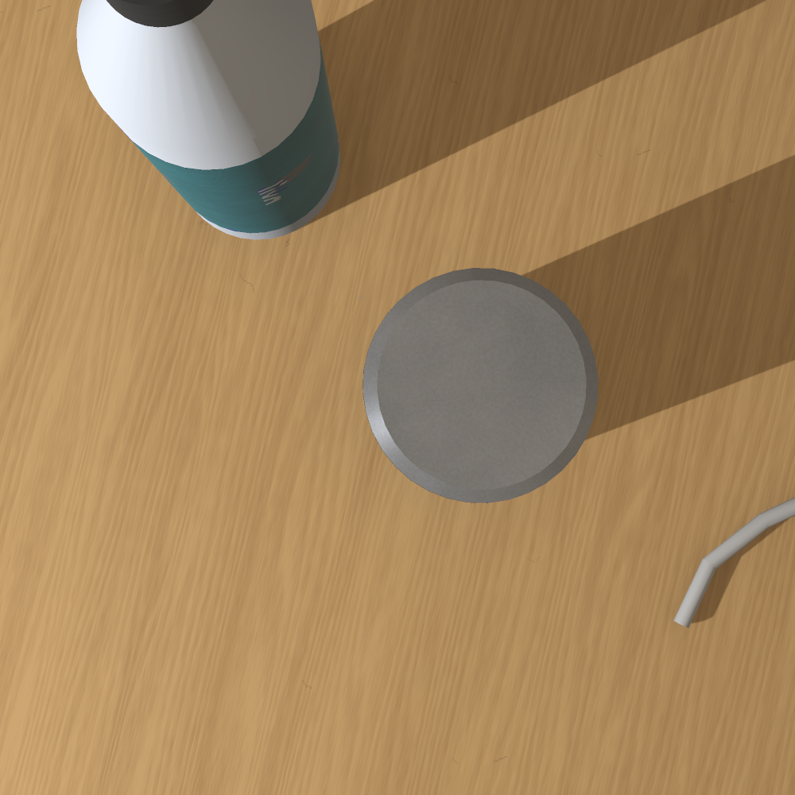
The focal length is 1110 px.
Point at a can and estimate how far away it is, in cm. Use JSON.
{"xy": [480, 385], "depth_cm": 30.8}
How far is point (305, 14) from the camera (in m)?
0.293
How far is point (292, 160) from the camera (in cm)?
34.0
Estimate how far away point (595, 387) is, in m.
0.311
